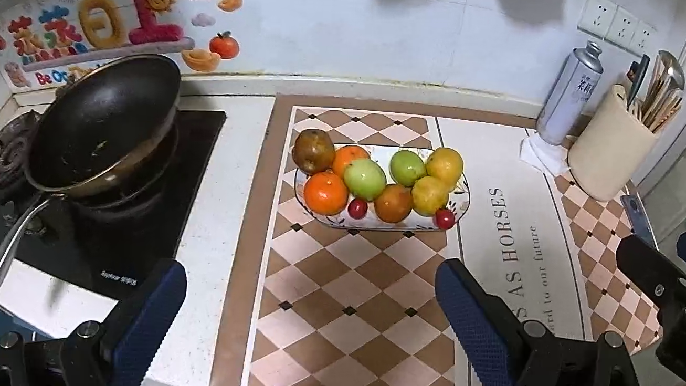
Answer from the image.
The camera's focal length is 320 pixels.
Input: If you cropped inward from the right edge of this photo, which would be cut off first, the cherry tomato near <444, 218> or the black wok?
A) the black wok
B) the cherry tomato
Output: B)
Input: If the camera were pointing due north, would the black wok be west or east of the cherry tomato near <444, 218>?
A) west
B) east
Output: A)
